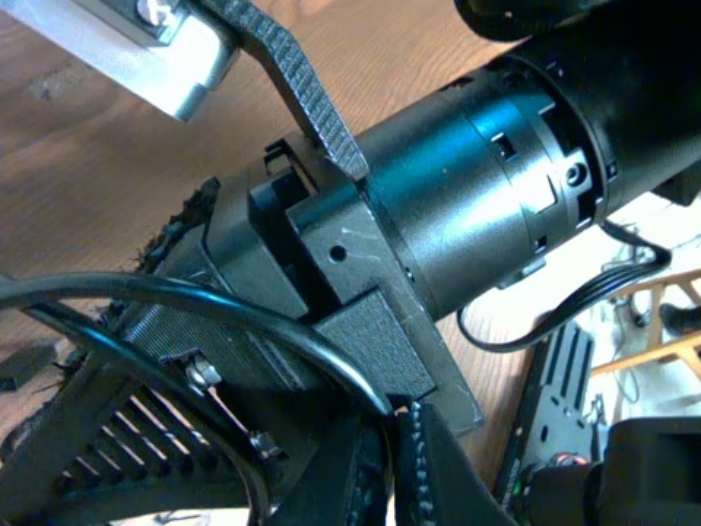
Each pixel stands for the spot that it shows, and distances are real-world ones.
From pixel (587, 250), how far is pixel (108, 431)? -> About 23.4 inches.
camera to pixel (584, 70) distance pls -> About 4.4 inches.
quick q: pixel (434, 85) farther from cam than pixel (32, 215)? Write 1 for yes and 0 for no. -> 1
